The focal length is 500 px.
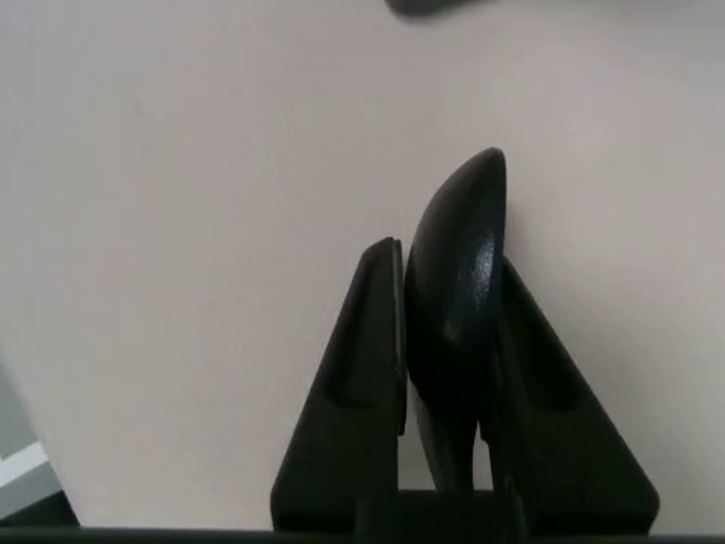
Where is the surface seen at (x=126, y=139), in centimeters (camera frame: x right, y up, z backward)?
(-8.2, 4.6, -17.8)

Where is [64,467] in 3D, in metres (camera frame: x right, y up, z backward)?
(-0.094, -0.062, -0.163)

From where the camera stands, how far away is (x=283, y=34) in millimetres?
190

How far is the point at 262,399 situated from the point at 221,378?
1.5 cm

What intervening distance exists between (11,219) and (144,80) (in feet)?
0.212

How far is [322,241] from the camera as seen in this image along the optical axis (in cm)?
17.8

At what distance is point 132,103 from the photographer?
18.1cm

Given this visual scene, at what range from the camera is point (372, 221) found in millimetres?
179

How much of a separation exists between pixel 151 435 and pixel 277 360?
4.5 cm

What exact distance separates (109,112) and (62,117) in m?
0.015

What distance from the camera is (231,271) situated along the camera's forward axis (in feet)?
0.569

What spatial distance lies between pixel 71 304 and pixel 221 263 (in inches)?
1.90

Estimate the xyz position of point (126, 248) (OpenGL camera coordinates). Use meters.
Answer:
(-0.079, 0.008, -0.171)

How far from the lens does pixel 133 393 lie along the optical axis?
0.164 m

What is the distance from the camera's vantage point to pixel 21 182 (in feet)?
0.565

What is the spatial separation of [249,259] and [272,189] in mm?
26

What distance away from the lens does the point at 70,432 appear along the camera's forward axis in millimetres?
162

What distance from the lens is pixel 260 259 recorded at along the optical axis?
0.574 feet
